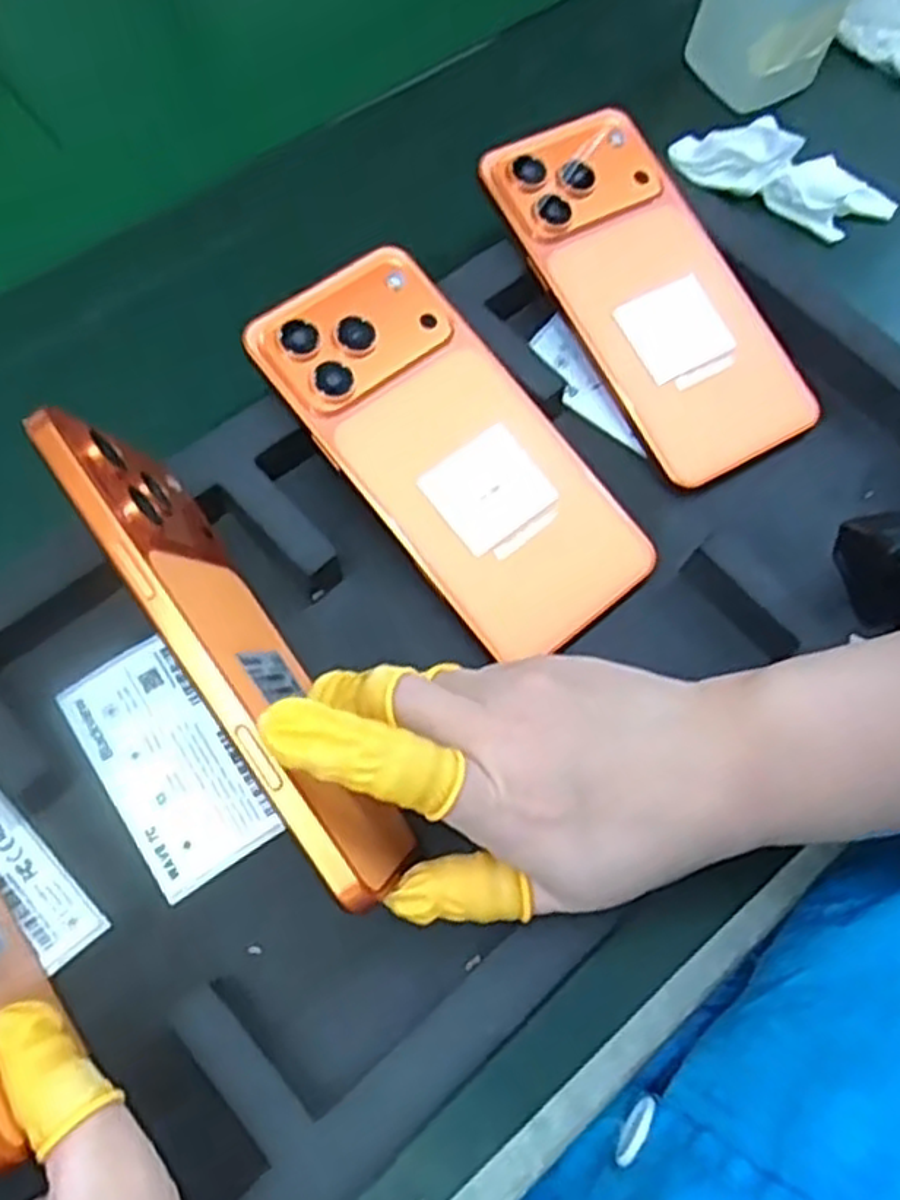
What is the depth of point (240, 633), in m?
0.263
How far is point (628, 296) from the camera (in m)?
0.362
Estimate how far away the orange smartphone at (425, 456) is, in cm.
33.3
